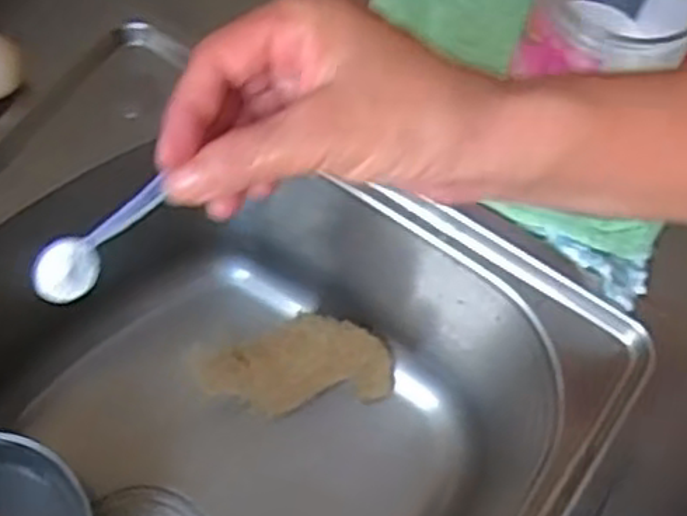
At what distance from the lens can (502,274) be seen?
1.703 feet

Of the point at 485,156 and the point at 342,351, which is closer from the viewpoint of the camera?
the point at 485,156

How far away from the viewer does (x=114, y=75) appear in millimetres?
556

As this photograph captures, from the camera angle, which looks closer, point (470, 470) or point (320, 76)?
point (320, 76)

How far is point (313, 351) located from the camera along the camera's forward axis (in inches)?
24.85

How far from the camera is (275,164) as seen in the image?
0.310 meters

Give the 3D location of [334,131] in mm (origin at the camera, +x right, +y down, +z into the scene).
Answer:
(-3, -44, 304)

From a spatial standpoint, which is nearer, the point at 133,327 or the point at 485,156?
the point at 485,156

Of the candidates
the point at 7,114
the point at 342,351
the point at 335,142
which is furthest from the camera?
the point at 342,351

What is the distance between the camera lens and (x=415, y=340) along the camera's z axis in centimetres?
66.1

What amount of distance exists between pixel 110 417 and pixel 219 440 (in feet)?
0.299

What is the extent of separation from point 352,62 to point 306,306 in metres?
0.378

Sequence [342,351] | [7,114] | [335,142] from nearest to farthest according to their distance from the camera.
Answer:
[335,142] < [7,114] < [342,351]

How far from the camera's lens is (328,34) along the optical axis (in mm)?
308

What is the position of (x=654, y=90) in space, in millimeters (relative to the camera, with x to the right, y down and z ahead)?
(106, -57, 314)

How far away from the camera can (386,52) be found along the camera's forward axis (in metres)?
0.310

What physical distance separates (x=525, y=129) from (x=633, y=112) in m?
0.038

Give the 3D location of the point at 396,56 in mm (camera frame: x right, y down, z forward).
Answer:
(18, -70, 310)

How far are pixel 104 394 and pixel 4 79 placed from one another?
0.866 ft

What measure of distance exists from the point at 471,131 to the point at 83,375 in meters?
0.453

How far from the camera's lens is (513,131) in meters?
0.305

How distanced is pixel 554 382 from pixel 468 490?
0.095m

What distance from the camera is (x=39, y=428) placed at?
64.5 centimetres
